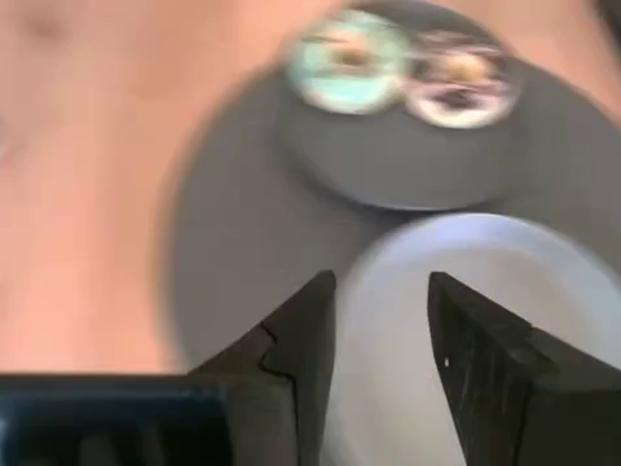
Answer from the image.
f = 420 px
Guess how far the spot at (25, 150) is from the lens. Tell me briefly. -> Looks like 31.4 cm.
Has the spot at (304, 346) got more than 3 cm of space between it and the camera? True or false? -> True.
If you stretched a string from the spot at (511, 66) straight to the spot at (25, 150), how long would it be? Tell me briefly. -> My estimate is 36.1 cm.
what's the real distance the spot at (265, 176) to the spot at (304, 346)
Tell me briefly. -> Approximately 24.1 cm.
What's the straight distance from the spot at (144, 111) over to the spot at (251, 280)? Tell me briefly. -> That's roughly 16.0 cm.
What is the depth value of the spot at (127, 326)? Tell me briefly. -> Looks like 26.3 cm.
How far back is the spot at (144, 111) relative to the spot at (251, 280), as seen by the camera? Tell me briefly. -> Roughly 5.5 cm farther from the camera.
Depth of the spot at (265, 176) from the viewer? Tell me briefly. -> I'd say 30.2 cm.
